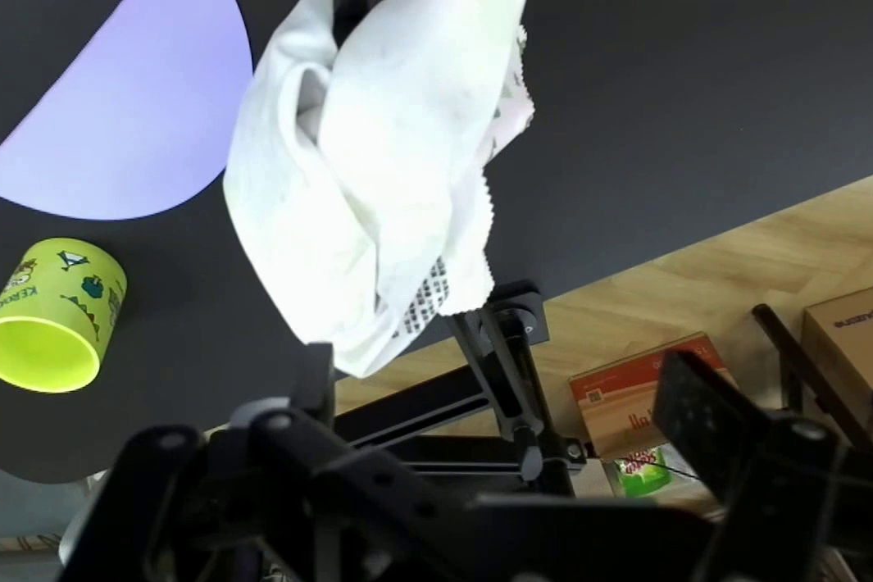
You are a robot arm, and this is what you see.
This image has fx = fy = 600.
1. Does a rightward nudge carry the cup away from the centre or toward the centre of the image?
Toward the centre
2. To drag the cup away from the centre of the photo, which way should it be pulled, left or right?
Left
